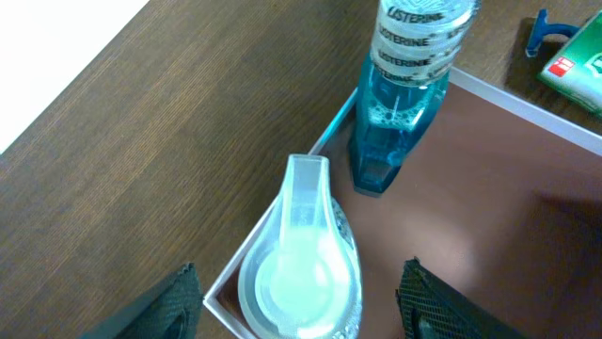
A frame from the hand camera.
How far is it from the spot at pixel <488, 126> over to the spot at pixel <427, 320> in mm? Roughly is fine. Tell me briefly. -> About 166 millimeters.
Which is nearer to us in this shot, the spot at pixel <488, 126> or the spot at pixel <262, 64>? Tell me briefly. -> The spot at pixel <488, 126> is the nearer one.
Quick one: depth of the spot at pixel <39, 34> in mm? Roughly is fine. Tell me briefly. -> Somewhere near 290 millimeters.
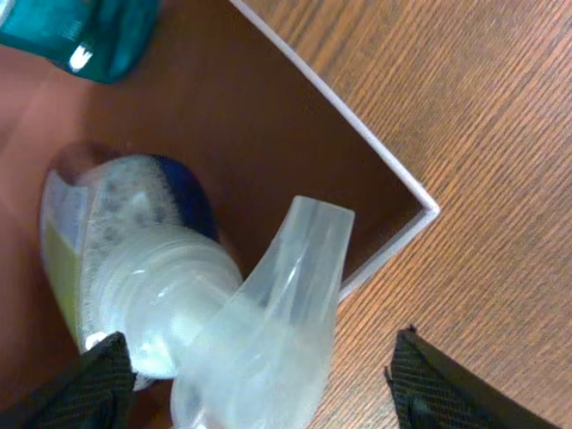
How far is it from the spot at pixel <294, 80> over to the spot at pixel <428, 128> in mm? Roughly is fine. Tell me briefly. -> About 62 millimeters.
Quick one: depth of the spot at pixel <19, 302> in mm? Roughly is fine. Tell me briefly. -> Somewhere near 200 millimeters.
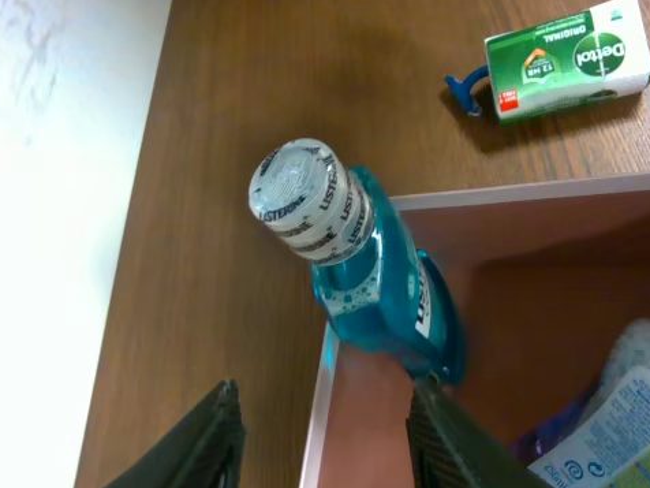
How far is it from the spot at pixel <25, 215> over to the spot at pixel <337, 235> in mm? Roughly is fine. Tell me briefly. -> About 365 millimeters.
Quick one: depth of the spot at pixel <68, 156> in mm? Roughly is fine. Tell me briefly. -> Somewhere near 439 millimeters.
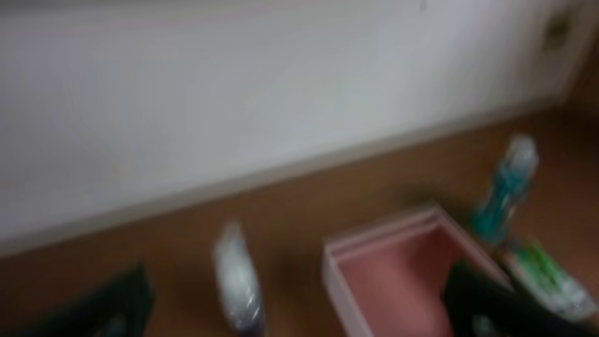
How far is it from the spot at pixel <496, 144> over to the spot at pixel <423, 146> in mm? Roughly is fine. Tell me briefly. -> About 185 millimeters.
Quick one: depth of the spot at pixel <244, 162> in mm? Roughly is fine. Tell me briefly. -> Somewhere near 648 millimeters.
